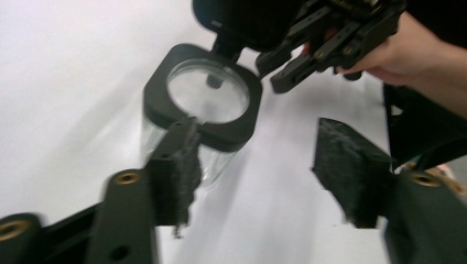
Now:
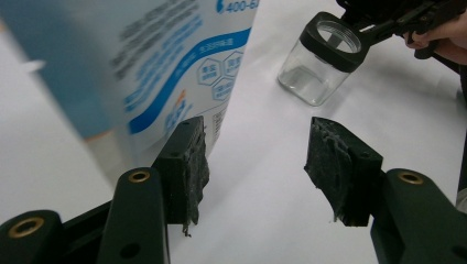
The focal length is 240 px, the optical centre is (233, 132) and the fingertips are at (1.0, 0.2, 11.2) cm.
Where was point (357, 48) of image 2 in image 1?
[245, 99]
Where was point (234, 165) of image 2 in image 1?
out of view
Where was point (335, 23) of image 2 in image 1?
[206, 61]
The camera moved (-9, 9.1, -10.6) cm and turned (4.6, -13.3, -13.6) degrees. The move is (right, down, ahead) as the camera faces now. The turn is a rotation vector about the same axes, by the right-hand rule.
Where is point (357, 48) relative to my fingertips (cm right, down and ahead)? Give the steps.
Match in image 1: (245, 99)
Lens distortion: small
With the camera's turn undone = (245, 99) rotated by (-4.6, 13.3, 13.6) degrees = (307, 128)
Disparity in y = 128 − 48 = 80 px
Pixels from centre = 128 − 132 = -4 px
Depth = (focal length × move down − pixels from centre × move ahead) / disparity = (240 × 9.1 − (-4) × (-10.6)) / 80 = (2184 − 42.4) / 80 = 2141.6 / 80 = 26.8 cm
Right of the camera ≈ 14.0 cm
Down from the camera ≈ -9.4 cm
From the fingertips = (right, down, depth) − fingertips = (14.0, -9.4, 26.8) − (1.0, 0.2, 11.2) = (13.0, -9.6, 15.6) cm
Between the fingers? no
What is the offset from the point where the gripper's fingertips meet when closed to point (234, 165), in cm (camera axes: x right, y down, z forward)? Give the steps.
Match in image 1: out of view, so can't triangulate
Estimated depth ≈ 23.8 cm
Right of the camera = (x − centre x) × depth / focal length = (234 − 233) × 23.8 / 240 = 0.1 cm
Down from the camera = (y − centre y) × depth / focal length = (165 − 132) × 23.8 / 240 = 3.3 cm
From the fingertips = (right, down, depth) − fingertips = (0.1, 3.3, 23.8) − (1.0, 0.2, 11.2) = (-0.9, 3.1, 12.6) cm
Between the fingers? no
